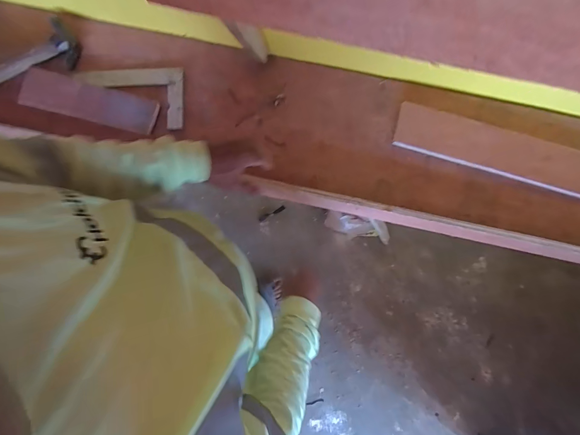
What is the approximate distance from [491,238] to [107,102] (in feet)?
2.998

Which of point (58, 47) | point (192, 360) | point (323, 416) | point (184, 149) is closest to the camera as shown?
point (192, 360)

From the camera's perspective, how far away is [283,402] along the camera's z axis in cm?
38.7

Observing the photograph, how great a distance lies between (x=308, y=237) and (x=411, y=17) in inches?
49.53

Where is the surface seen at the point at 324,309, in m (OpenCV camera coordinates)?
(0.155, 0.418, 1.345)

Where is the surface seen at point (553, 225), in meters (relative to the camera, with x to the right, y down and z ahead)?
(0.587, 0.018, 0.662)

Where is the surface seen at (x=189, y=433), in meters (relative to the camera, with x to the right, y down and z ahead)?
(-0.063, 0.136, 0.186)

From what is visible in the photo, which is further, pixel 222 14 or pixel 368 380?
pixel 368 380

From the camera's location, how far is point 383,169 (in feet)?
2.220

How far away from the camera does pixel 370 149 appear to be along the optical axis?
684 mm

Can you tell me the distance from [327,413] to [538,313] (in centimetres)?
103.0

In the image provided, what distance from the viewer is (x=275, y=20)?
0.648ft

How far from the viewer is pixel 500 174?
2.187 feet

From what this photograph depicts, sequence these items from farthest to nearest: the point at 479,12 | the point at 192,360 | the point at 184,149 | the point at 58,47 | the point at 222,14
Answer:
the point at 58,47
the point at 184,149
the point at 192,360
the point at 222,14
the point at 479,12

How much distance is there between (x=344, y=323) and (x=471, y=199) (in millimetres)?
867

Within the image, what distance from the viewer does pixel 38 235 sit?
0.683ft

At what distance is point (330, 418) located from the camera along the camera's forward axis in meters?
1.269

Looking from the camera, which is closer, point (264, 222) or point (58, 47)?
point (58, 47)

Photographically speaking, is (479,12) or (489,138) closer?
(479,12)

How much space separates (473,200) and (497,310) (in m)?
0.969

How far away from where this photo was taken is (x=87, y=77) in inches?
27.18

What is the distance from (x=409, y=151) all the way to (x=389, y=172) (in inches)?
2.87

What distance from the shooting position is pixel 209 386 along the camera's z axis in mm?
223
